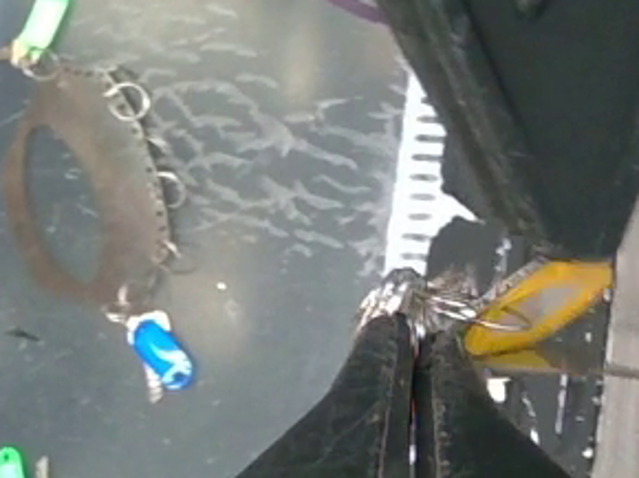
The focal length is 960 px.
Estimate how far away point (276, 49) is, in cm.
57.5
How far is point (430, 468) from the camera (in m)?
0.090
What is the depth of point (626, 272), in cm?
49.7
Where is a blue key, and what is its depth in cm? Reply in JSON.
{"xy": [157, 349], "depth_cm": 57.7}
